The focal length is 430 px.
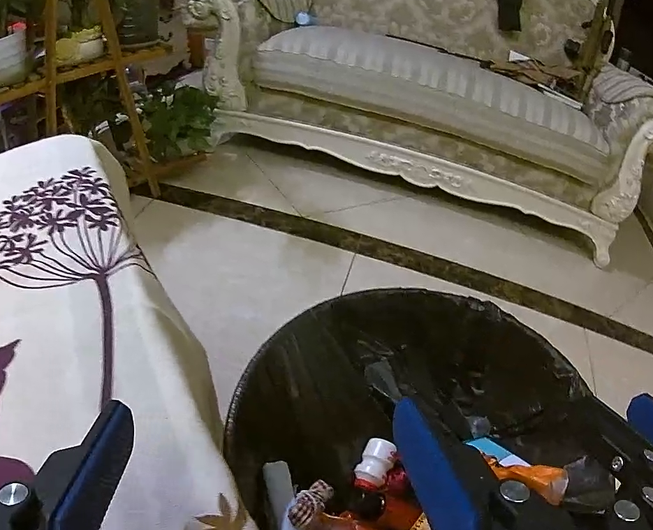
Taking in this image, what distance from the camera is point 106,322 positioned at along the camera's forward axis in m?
0.172

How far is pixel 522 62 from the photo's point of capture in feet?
4.536

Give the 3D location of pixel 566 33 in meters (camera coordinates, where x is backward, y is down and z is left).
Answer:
(-1.489, -1.034, -1.104)

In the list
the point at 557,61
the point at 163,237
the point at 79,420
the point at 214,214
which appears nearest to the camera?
the point at 79,420

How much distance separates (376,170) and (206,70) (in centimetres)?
71.1

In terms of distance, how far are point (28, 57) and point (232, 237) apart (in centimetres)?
77.9

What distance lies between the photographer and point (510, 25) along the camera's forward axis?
150.4 cm

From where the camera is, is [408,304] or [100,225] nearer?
[100,225]

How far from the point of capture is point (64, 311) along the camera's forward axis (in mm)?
172

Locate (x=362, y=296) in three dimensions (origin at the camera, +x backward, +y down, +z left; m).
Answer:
(-0.325, 0.024, -0.028)

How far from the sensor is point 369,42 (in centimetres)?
133.7

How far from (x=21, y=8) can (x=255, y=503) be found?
51.68 inches

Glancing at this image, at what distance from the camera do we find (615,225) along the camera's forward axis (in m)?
1.326

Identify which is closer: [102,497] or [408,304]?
[102,497]

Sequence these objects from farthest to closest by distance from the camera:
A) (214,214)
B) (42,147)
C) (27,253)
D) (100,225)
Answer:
1. (214,214)
2. (42,147)
3. (100,225)
4. (27,253)

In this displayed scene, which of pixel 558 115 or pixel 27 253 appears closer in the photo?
pixel 27 253

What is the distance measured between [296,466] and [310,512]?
0.037m

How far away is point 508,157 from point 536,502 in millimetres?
1433

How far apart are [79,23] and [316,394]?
114.8 centimetres

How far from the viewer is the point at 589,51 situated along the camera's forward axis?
4.556 ft

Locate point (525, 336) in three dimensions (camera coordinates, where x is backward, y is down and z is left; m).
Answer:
(-0.321, 0.055, -0.165)

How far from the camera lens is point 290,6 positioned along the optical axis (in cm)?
149.7

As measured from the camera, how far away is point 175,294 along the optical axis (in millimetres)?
1013
